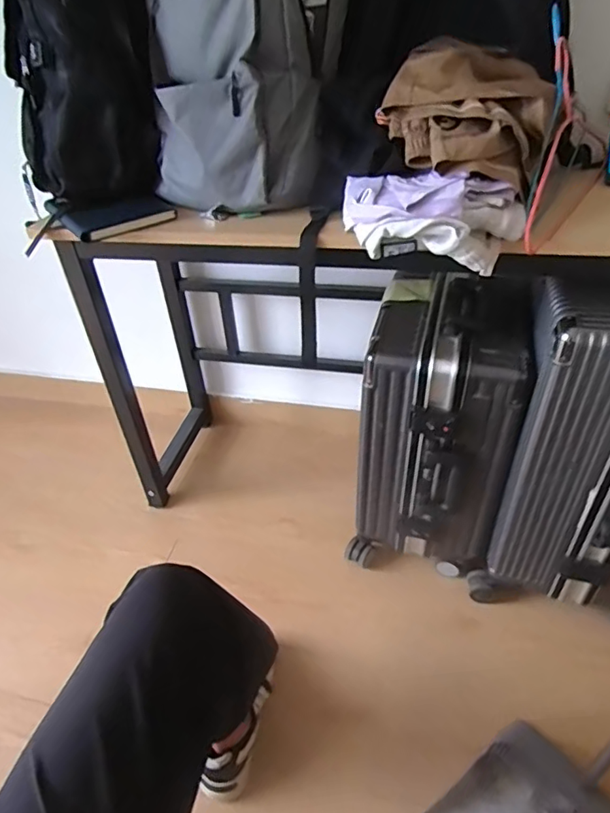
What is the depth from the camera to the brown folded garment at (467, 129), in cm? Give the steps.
Opposite edges: (388, 87), (549, 135)
Physical span across the view: about 22.2 cm
Span in the image = sqrt((549 - 388)^2 + (135 - 87)^2) = 168 px
Focal length: about 520 px
Depth = focal length * physical span / span in the image = 520 * 22.2 / 168 = 68.7 cm
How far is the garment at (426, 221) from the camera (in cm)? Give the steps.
Opposite edges: (342, 204), (523, 232)
Physical span across the view: about 23.7 cm
Span in the image = sqrt((523 - 342)^2 + (232 - 204)^2) = 183 px
Depth = focal length * physical span / span in the image = 520 * 23.7 / 183 = 67.3 cm
